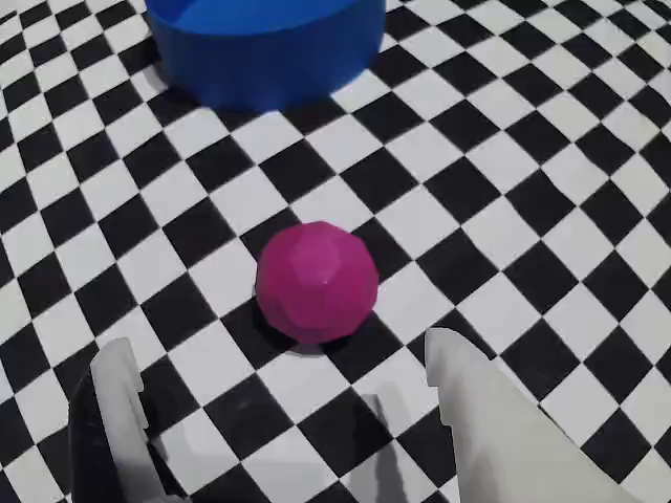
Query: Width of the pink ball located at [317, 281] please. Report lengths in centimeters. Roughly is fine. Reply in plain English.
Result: The physical width of the pink ball located at [317, 281] comes out to 3 cm.
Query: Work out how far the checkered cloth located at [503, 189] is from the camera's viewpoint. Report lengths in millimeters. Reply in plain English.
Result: Looking through the camera, the checkered cloth located at [503, 189] is about 195 mm away.
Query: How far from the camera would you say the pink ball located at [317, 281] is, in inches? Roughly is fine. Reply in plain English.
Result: The pink ball located at [317, 281] is at a depth of 6 in.
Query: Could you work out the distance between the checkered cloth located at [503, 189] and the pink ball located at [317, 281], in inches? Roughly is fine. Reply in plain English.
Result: The pink ball located at [317, 281] lies at a distance from the checkered cloth located at [503, 189] of about 3 in.
